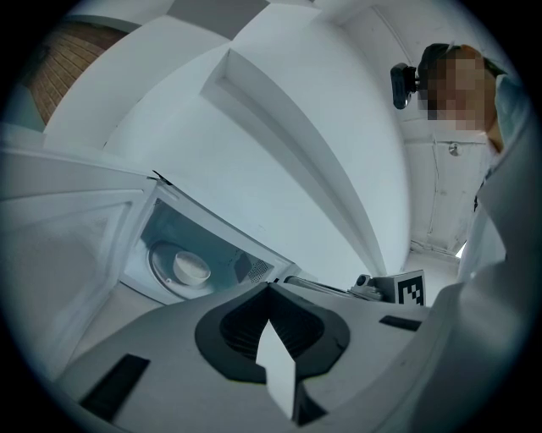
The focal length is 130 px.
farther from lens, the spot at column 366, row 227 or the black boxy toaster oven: not in the image
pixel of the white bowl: column 190, row 269
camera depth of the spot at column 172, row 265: 27.6 centimetres
